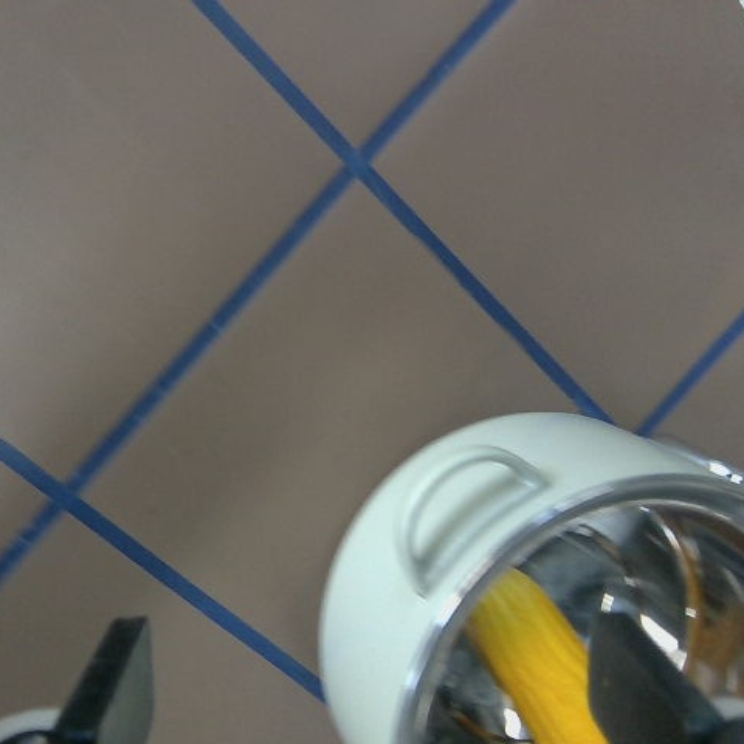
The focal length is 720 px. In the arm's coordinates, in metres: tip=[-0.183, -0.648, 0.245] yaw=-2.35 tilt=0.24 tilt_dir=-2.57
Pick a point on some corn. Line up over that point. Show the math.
Corn: pixel (526, 639)
Where the gripper would land: (227, 412)
Gap right in the image ≈ 0.134 m
Gap up in the image ≈ -0.104 m
Image right, in the arm's axes = (cos(yaw), sin(yaw)) = (cos(-2.35), sin(-2.35)) = (-0.703, -0.711)
Image up, in the arm's axes = (-sin(yaw), cos(yaw)) = (0.711, -0.703)
Move = gap right × image right + gap up × image up = 0.134 × (-0.703, -0.711) + (-0.104) × (0.711, -0.703) = (-0.168, -0.022) m
New position = tip + move = (-0.183, -0.648) + (-0.168, -0.022) = (-0.351, -0.670) m
Length of the move = √((-0.168)² + (-0.022)²) = 0.169 m
Lined up to begin with (within 0.02 m)? 0.169 ≥ 0.02, so no
